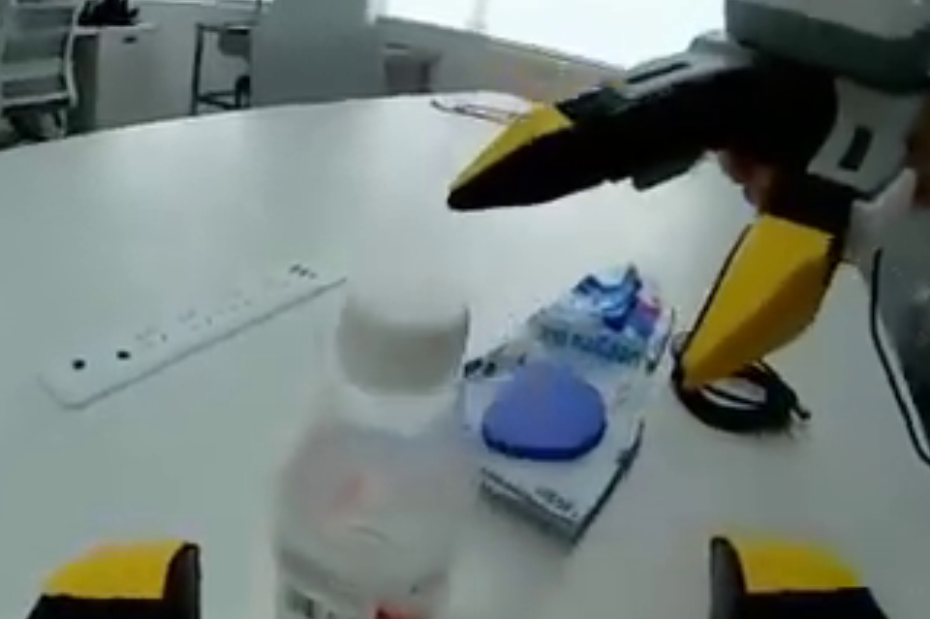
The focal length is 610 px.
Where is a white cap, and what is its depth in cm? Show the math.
Location: (402, 329)
Edges: (338, 334), (466, 334)
Size in pixels = 466 - 338 = 128 px
Actual size ≈ 3.0 cm
Depth = focal length × actual size / size in pixels = 610 × 3.0 / 128 = 14.3 cm
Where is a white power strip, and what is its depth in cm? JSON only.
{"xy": [85, 373], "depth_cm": 34.4}
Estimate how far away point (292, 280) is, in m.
0.522
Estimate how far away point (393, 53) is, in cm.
248.1
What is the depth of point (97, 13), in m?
2.725
